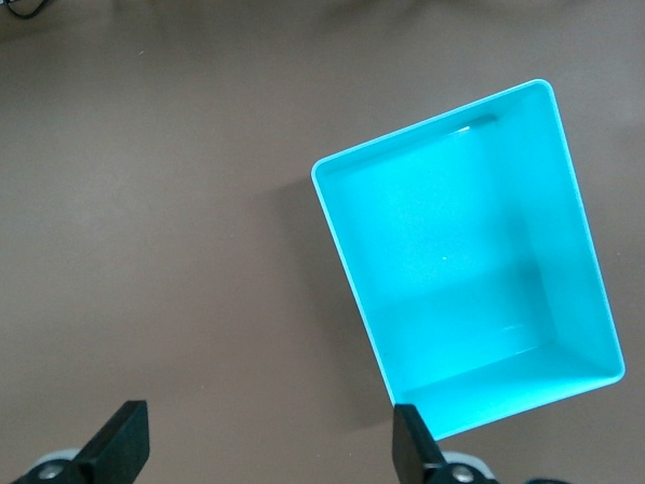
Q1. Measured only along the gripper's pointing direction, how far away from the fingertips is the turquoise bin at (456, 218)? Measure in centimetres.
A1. 35.4 centimetres

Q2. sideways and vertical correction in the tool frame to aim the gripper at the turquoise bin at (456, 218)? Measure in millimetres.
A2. right: 203 millimetres, up: 71 millimetres

